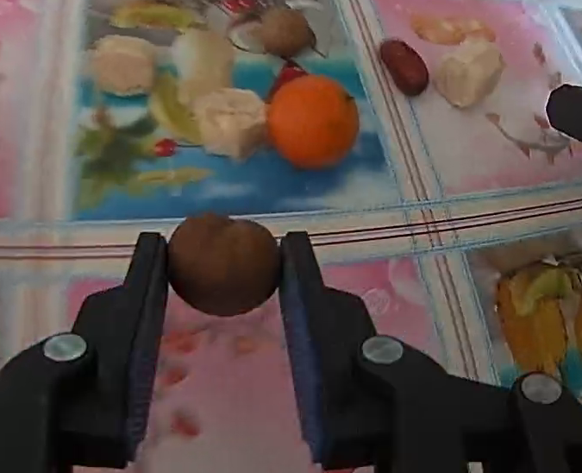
The real-world distance between point [411, 312] and point [214, 391] is approximately 7.3cm.
The image puts point [186, 465] at a depth of 14.8cm.
In camera coordinates, the round brown fruit seen at [223, 264] has a depth of 11.3cm.
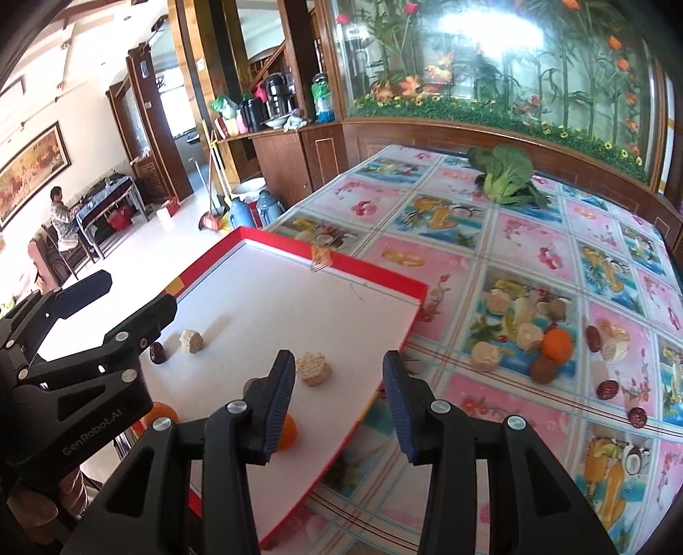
The real-world distance between the brown kiwi seen at [542, 369] and the leafy green vegetable seen at [506, 173] is approximately 32.4cm.
The image puts the brown kiwi seen at [542, 369] at a depth of 15.8cm.
In camera coordinates, the leafy green vegetable seen at [506, 173] has a depth of 33.2cm.
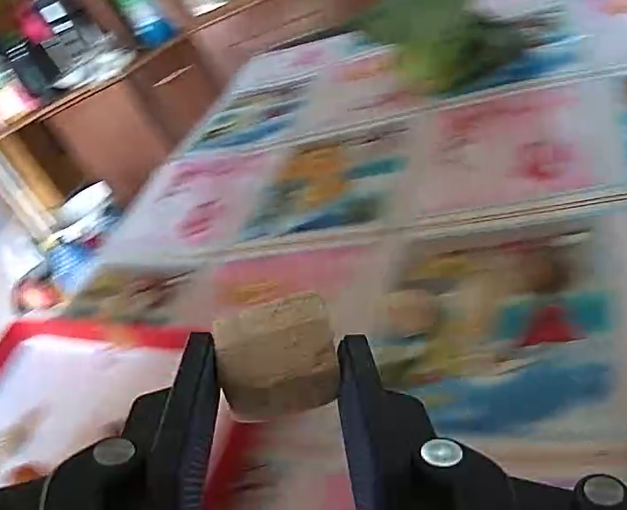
The real-world distance between point [194, 461] and point [569, 19] is approximately 49.4cm.
The image puts point [449, 489] at a depth of 7.4cm.
In camera coordinates, point [39, 51] has a depth of 154.8cm.
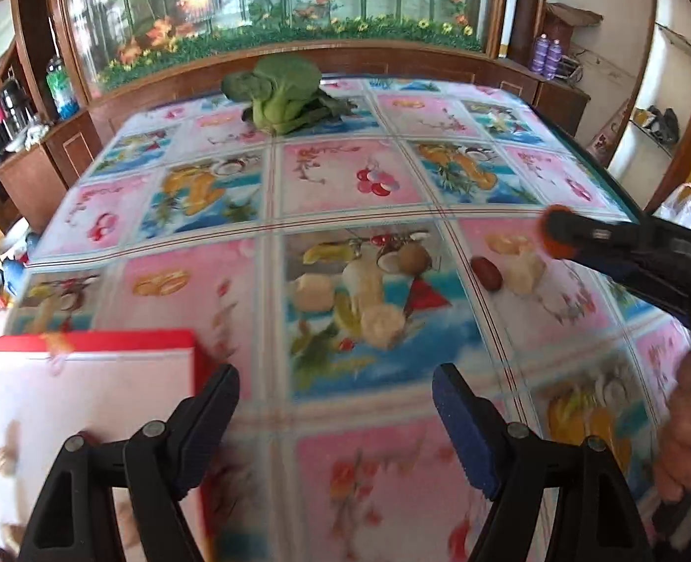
The real-world distance between point [189, 432] and the brown round fruit seen at [413, 259] is approximately 17.5cm.
The image puts the green leafy vegetable seen at [284, 95] at a depth of 29.9cm.
In camera coordinates, point [421, 467] has a depth of 13.5cm.
